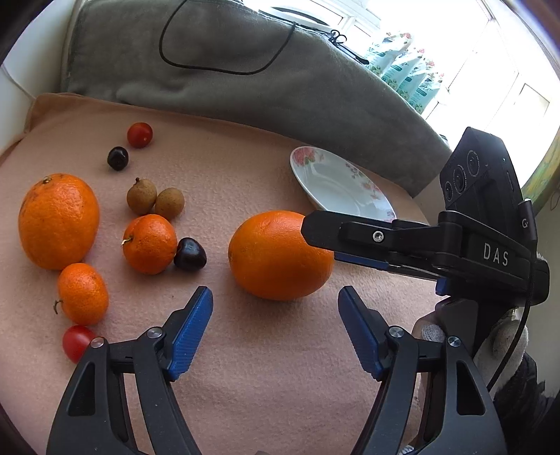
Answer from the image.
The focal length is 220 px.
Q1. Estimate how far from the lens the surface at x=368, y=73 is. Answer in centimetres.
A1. 25.1 cm

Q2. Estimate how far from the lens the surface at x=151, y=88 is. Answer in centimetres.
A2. 21.6 cm

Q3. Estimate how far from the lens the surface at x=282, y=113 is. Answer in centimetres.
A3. 27.8 cm

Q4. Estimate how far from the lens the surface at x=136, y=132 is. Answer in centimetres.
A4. 18.6 cm

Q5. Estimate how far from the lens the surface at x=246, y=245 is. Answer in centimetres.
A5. 12.9 cm

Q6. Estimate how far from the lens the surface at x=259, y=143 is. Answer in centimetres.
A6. 29.8 cm

